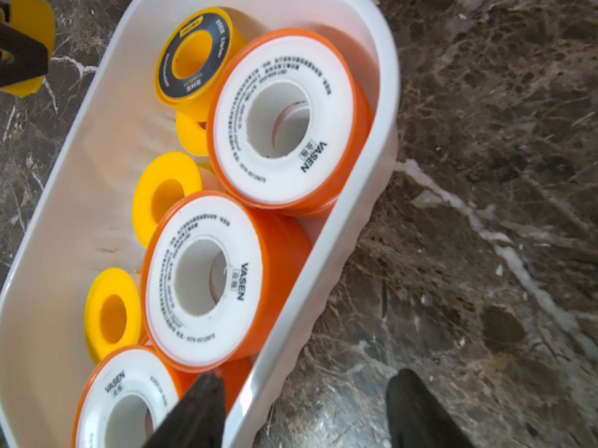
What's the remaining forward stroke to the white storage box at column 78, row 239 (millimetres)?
About 108mm along the axis.

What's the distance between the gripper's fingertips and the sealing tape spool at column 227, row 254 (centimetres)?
It's 6.3cm.

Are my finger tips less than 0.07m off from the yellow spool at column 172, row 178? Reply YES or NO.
NO

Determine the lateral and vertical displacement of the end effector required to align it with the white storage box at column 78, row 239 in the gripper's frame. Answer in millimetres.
Shift 143mm to the left and 22mm down.

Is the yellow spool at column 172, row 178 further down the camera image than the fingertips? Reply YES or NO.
NO.

